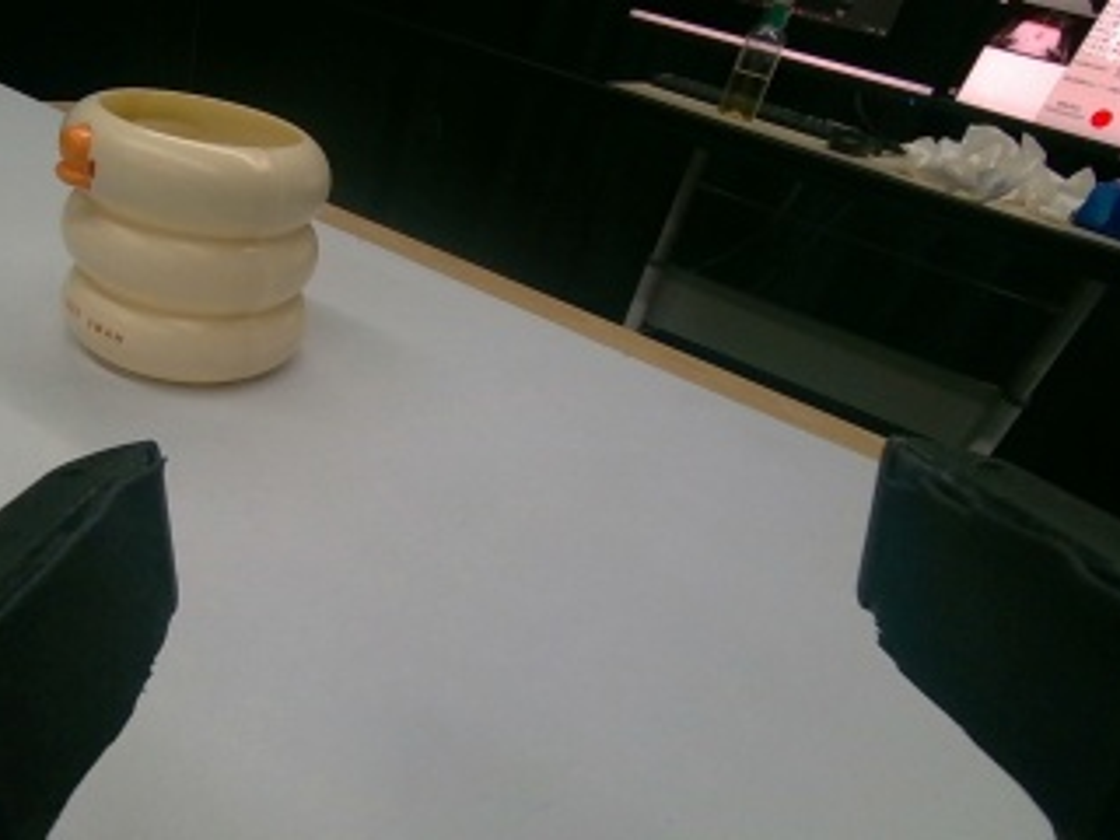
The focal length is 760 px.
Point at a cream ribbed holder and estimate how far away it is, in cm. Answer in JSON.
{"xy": [201, 180], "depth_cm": 27.0}
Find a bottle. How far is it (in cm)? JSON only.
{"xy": [757, 61], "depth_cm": 125.1}
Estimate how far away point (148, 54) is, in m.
1.557
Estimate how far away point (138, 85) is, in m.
1.584
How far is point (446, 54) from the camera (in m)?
1.210
